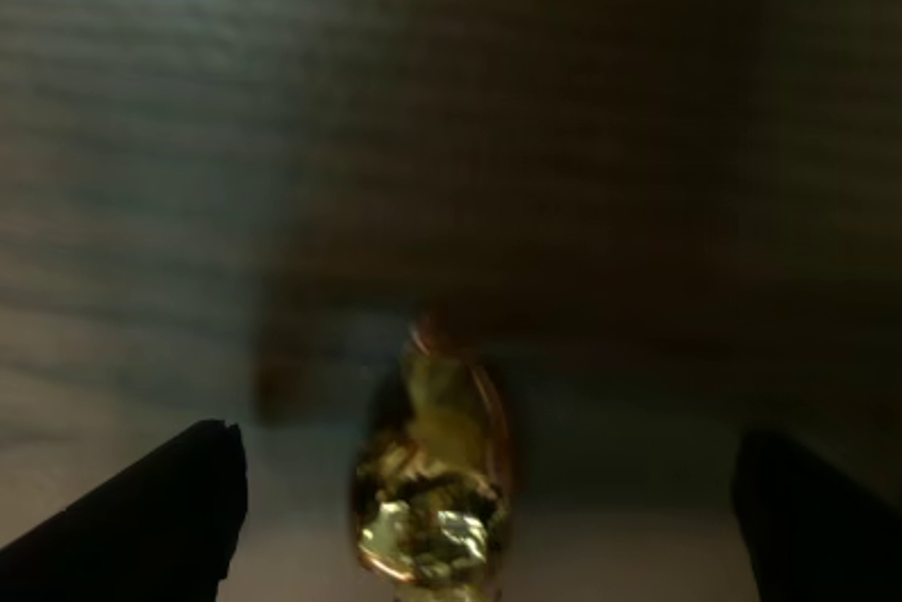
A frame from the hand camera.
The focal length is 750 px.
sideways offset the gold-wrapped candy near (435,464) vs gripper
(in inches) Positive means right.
-0.3
